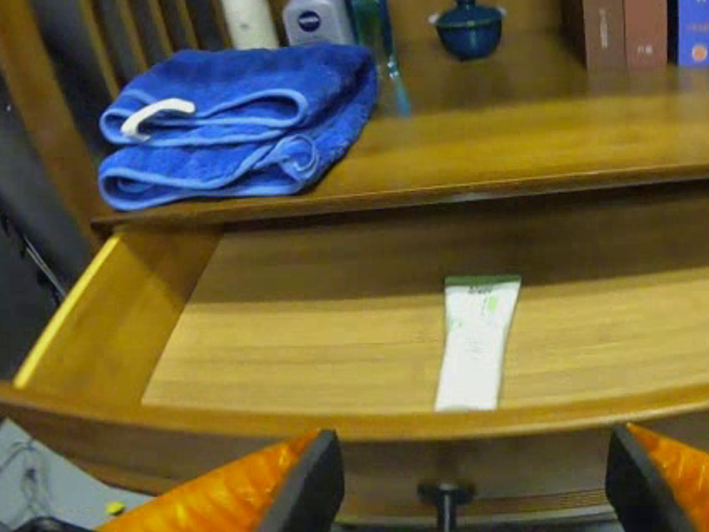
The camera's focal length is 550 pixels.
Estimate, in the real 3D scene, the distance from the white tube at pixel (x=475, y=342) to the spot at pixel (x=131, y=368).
A straight line from the white tube at pixel (x=475, y=342) to the spot at pixel (x=131, y=368) would be 25.1 cm long.
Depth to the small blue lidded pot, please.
The distance between the lens and the small blue lidded pot is 44.6 cm.
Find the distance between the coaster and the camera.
I can't spot any coaster.
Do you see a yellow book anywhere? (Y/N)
N
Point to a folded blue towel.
(x=236, y=124)
